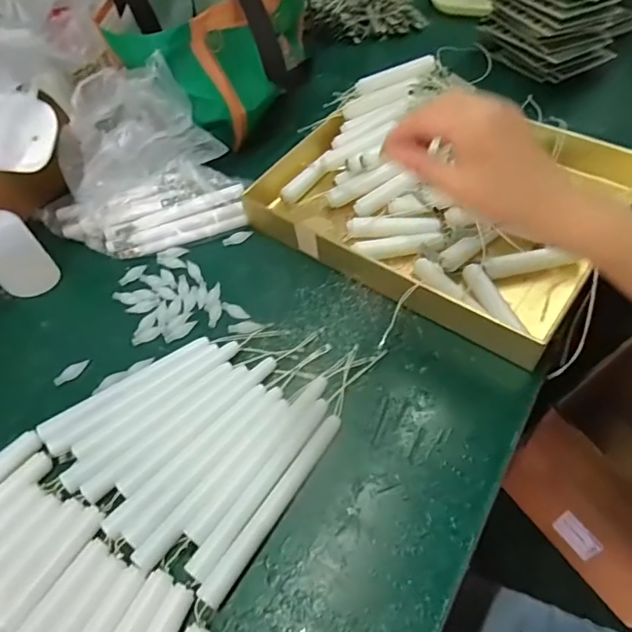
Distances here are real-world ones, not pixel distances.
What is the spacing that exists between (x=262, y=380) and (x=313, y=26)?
1.857 ft

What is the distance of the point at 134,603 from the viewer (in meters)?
0.321

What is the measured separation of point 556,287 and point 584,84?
1.206 ft

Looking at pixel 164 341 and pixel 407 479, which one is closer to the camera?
pixel 407 479

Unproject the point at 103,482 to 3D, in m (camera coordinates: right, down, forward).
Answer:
(-0.159, 0.125, 0.367)

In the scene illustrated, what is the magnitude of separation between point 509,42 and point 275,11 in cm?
30.7

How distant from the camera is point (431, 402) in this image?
0.390 m

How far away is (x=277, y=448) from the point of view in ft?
1.224

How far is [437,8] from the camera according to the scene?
0.746m

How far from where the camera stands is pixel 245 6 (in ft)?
1.508

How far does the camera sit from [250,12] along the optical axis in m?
0.464

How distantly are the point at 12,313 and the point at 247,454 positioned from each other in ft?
0.974

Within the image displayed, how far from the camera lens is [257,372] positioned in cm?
41.2

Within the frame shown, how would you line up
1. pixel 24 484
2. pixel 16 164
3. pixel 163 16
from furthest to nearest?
pixel 163 16 > pixel 16 164 > pixel 24 484

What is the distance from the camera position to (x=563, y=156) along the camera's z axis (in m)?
0.496

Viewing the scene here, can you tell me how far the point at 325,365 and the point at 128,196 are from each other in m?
0.268

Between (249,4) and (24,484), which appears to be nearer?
(24,484)

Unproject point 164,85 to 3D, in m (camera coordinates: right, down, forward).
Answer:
(-0.145, -0.221, 0.472)

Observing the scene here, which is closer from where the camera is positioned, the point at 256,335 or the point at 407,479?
the point at 407,479

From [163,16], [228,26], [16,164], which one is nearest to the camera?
[16,164]

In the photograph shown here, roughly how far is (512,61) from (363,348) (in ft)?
1.535

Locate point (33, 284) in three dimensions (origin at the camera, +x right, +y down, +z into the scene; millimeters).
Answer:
(-279, -31, 486)

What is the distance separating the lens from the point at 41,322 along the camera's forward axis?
0.479 metres
